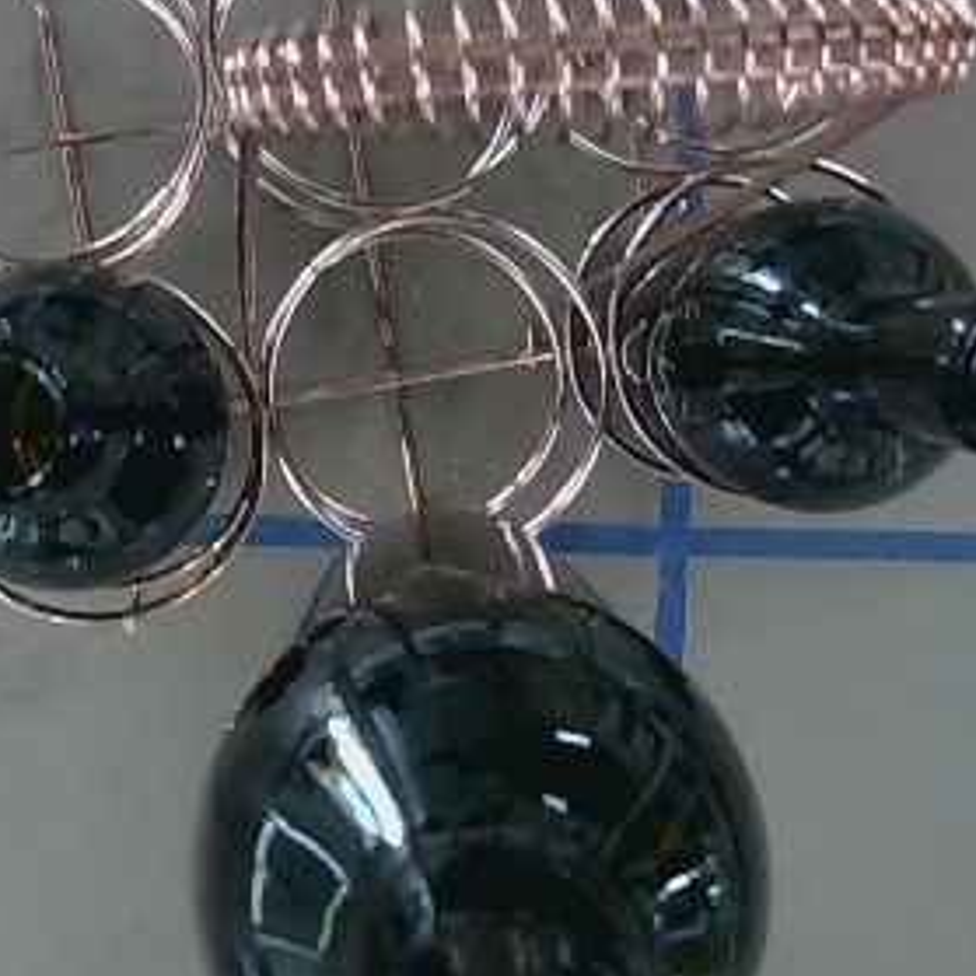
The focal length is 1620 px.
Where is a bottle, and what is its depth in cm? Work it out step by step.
Pixel: (813, 348)
Edges: (864, 201), (864, 501)
Size in the image = 501 - 201 = 300 px
Physical size ~ 6.6 cm
Distance from the camera = focal length * physical size / size in the image = 1620 * 6.6 / 300 = 35.6 cm
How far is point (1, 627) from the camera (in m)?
0.506
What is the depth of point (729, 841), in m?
0.195
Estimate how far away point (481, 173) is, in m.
0.497
